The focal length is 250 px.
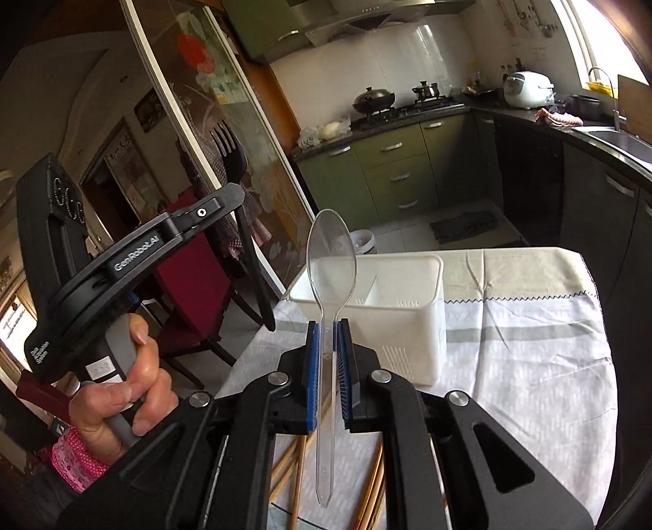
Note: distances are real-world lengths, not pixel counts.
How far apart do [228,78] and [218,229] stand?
0.873 meters

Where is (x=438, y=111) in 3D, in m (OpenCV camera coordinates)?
(0.714, -0.984, 1.215)

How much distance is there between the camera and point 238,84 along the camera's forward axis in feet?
3.707

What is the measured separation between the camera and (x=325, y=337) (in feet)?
0.394

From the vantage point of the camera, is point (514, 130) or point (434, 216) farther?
point (434, 216)

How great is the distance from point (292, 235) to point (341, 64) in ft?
4.842

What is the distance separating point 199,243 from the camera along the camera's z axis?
112.6 cm

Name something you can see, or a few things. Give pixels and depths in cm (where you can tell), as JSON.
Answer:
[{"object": "glass sliding door", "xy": [232, 121]}, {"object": "red chair", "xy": [192, 285], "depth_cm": 101.6}, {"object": "clear plastic spoon", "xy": [332, 253]}, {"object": "white divided utensil holder", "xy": [412, 326], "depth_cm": 19.9}]

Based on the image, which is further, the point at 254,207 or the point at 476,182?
the point at 476,182

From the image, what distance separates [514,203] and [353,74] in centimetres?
151.8

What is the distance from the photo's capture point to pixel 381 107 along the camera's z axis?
1.421 m

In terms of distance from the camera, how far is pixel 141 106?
1.684 meters

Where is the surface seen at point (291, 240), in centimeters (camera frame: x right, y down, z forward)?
(-17.4, -15.7, 134.2)

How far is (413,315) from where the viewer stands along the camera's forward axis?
0.630 feet

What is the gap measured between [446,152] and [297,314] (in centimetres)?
151.1

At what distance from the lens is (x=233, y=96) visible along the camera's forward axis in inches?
41.56

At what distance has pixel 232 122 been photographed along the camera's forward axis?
3.320 ft
